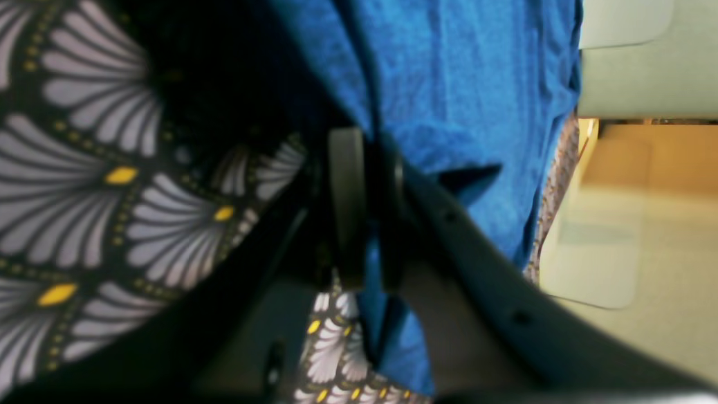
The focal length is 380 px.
camera range to the surface at column 564, row 229: 25 in.
camera range to the surface at column 101, row 254: 4 in.
camera range to the surface at column 631, row 315: 18 in.
camera range to the surface at column 696, row 326: 17 in.
camera range to the surface at column 611, row 115: 24 in.
camera range to the surface at column 355, row 384: 7 in.
Euclidean the surface at column 101, row 254–the surface at column 355, row 384: 5 in.
